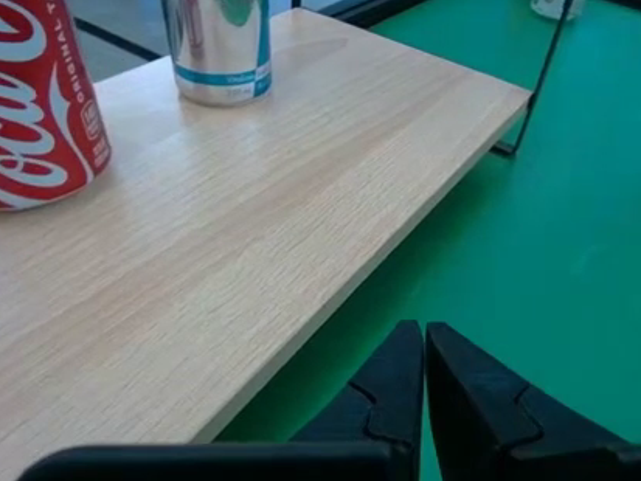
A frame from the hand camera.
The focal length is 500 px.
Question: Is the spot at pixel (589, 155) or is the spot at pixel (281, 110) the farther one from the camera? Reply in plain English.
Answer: Farther: the spot at pixel (589, 155)

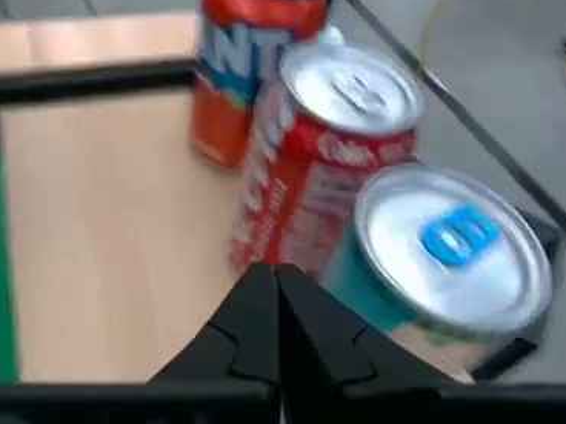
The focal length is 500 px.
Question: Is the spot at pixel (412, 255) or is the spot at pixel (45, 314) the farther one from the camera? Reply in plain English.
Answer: Farther: the spot at pixel (45, 314)

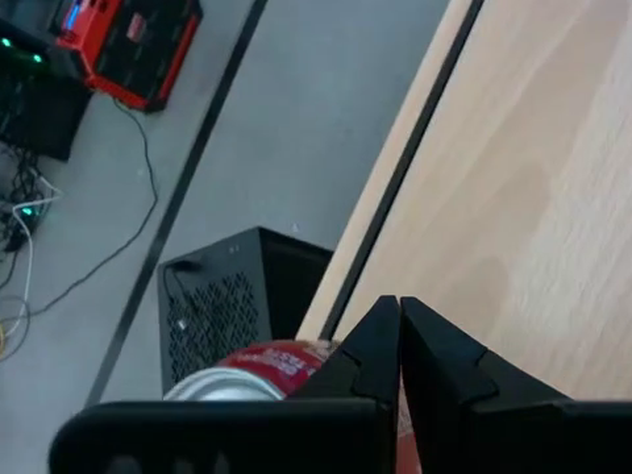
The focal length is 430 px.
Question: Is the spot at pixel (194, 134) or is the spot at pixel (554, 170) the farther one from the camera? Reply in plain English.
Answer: Farther: the spot at pixel (194, 134)

